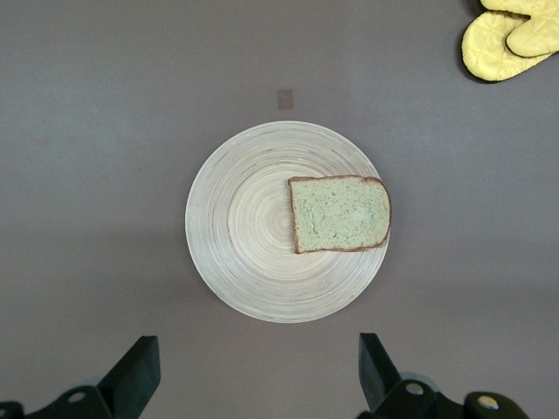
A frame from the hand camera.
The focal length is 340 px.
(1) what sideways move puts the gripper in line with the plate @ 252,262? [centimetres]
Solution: 3.6 left
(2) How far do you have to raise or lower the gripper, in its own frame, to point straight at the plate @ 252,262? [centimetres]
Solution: 4.6 down
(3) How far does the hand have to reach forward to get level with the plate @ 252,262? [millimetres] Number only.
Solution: 363
